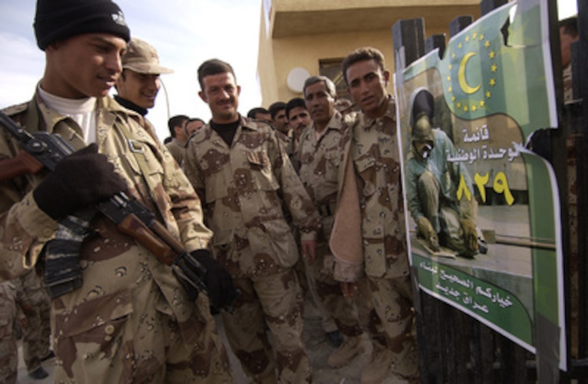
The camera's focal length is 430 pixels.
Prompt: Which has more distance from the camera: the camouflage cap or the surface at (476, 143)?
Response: camouflage cap

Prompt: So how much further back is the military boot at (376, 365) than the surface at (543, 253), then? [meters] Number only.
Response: 0.94

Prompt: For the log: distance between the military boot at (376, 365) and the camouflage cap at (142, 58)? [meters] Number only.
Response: 1.68

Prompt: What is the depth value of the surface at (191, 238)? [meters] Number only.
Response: 1.47

